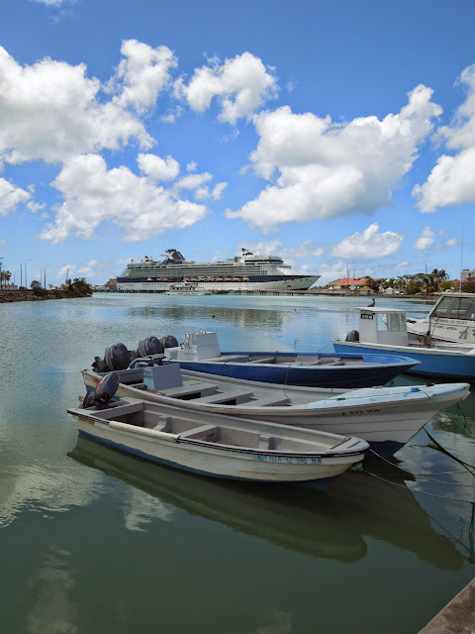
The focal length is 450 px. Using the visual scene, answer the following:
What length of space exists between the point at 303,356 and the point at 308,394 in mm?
3820

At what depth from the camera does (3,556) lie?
17.3 ft

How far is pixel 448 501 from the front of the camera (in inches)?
260

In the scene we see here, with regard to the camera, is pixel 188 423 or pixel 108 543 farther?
pixel 188 423

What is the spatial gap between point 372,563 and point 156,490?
3326 mm

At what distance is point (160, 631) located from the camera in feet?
13.6

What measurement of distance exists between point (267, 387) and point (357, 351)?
672 cm

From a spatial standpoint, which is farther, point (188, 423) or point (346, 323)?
point (346, 323)

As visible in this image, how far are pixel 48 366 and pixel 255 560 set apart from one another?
15.6 meters

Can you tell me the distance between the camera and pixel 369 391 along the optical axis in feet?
24.8

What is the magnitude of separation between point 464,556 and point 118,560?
409 centimetres

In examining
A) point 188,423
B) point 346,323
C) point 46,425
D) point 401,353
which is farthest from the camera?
point 346,323

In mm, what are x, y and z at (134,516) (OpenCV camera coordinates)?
(-1438, 2772, 6227)

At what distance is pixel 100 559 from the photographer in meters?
5.23

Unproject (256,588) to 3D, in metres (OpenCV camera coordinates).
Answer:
(0.21, 2.89, 4.76)

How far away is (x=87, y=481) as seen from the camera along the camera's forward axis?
740cm

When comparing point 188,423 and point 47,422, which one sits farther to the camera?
point 47,422

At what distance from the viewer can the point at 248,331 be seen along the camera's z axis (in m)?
34.5

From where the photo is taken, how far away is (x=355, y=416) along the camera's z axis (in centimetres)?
709

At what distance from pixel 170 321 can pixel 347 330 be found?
17344mm

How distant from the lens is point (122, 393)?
970 centimetres

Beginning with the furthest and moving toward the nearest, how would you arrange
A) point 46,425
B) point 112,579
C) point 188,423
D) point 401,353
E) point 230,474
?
point 401,353 → point 46,425 → point 188,423 → point 230,474 → point 112,579

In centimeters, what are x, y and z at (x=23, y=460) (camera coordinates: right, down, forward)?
(-399, 267, 835)
